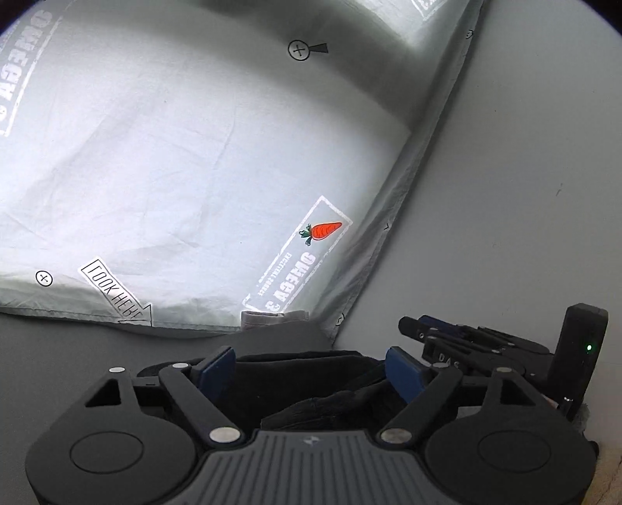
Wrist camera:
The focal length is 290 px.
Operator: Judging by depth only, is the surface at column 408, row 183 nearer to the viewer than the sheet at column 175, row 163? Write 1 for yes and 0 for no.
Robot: 0
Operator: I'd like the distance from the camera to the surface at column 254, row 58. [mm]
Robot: The surface at column 254, row 58 sits about 241 mm away.
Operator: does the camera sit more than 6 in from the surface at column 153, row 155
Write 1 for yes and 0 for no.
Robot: 1
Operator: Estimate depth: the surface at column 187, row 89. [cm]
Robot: Looks like 23.7 cm.
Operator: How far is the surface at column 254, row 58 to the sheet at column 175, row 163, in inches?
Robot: Roughly 5.9 in.
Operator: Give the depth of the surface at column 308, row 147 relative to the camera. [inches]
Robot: 13.4 in, roughly.
